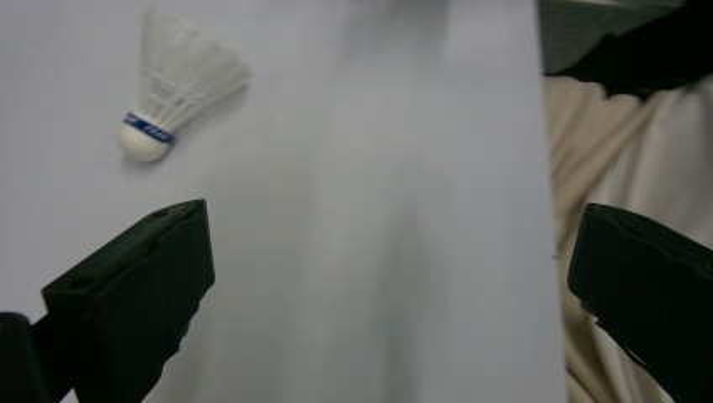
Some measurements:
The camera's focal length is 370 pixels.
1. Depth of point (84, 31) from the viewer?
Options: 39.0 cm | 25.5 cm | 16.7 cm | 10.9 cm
25.5 cm
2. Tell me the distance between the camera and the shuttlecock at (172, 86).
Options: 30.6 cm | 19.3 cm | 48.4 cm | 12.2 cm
19.3 cm
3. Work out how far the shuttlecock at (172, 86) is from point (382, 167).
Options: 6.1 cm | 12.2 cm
12.2 cm
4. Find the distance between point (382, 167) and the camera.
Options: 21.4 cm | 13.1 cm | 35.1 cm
21.4 cm
